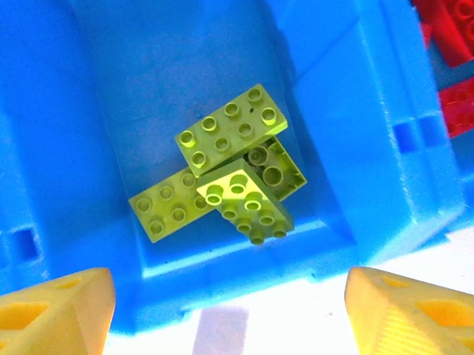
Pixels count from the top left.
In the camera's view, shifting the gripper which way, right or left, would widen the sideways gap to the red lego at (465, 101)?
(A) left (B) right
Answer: A
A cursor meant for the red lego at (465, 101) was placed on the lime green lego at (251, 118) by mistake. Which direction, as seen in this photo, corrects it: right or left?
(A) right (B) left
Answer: A
